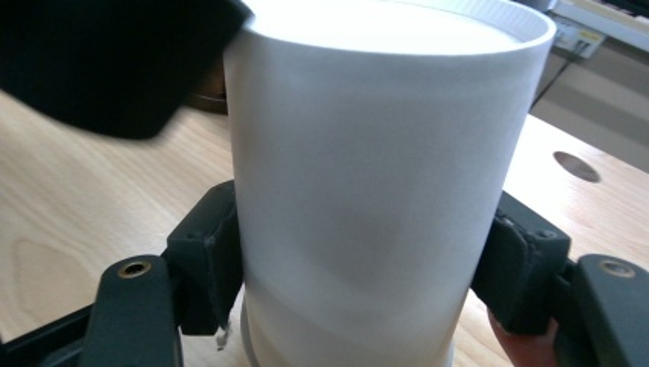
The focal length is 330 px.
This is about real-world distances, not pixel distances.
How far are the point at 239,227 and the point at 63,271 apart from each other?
0.111 metres

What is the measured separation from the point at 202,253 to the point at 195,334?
0.81 inches

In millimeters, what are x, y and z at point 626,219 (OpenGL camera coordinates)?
(270, -31, -293)

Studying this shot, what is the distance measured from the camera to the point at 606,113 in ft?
3.874

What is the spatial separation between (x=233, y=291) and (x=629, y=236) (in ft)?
1.111

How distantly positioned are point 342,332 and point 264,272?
0.067ft

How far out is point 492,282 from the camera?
0.259ft

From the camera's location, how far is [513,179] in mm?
291

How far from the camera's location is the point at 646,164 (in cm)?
117.5

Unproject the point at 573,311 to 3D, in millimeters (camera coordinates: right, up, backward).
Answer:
(48, -25, -64)

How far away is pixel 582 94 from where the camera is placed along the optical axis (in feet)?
3.932

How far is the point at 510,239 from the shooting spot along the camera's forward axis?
73 millimetres

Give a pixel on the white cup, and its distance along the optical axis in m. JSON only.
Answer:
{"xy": [368, 190], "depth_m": 0.052}

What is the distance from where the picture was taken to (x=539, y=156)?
33.8 cm

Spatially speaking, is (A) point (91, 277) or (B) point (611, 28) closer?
(A) point (91, 277)

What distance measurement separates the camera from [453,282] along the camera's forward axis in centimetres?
6.9

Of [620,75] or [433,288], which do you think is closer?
[433,288]
